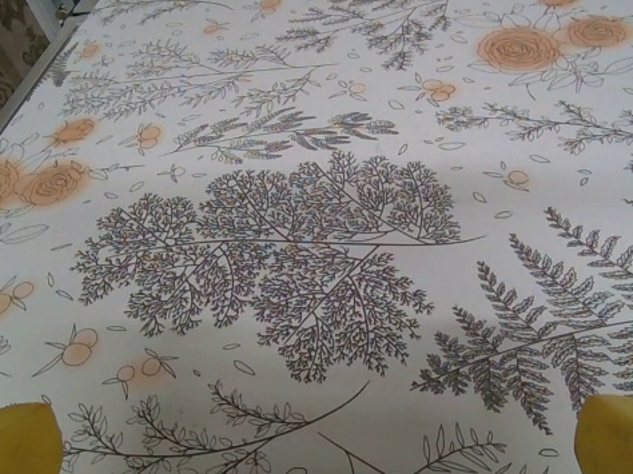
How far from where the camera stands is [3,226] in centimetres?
23.4

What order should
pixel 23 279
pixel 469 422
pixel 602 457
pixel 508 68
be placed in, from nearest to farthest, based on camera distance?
1. pixel 602 457
2. pixel 469 422
3. pixel 23 279
4. pixel 508 68

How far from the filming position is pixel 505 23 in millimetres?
283

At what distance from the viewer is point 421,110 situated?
0.247 m

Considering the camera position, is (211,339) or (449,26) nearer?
(211,339)

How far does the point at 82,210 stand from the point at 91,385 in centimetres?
8.9

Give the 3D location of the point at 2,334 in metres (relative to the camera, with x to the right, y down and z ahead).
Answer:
(-0.121, 0.038, 0.196)

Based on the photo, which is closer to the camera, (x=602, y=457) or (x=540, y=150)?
(x=602, y=457)

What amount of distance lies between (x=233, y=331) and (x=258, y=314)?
0.011 m

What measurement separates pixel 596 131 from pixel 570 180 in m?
0.033

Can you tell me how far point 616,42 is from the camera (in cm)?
26.0

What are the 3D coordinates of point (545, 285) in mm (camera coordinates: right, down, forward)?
(79, 17, 180)

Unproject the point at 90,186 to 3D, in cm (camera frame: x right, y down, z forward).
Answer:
(-10.8, -2.4, 24.4)

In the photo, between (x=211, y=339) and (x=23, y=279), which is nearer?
(x=211, y=339)

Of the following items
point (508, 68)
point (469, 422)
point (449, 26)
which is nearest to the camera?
point (469, 422)

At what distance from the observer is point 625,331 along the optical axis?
0.546ft

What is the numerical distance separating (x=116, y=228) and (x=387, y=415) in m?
0.139

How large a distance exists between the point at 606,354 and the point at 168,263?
15.9 centimetres

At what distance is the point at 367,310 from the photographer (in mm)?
183

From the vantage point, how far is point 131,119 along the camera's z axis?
27.3 cm

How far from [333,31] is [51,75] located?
174 mm

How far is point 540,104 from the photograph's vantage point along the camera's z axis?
0.238 m

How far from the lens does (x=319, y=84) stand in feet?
0.887
